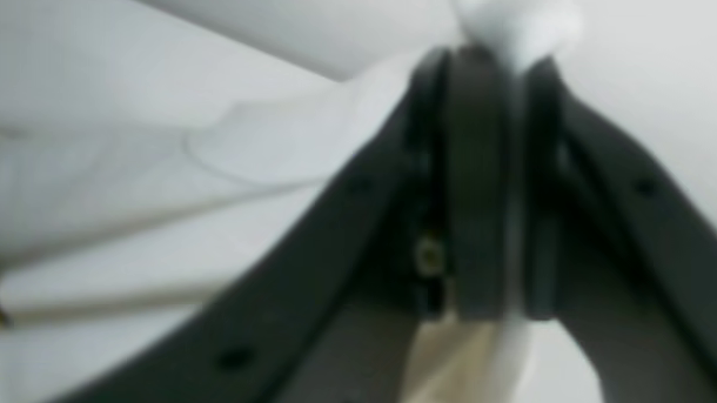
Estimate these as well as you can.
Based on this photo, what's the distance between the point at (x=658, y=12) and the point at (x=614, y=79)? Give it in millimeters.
72
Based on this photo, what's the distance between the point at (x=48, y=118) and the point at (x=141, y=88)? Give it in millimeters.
71
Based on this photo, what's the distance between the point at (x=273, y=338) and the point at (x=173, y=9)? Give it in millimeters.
676
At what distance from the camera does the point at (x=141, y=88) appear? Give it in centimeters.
59.6
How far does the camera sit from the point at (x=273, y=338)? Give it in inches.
2.6
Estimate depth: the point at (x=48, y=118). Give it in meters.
0.564
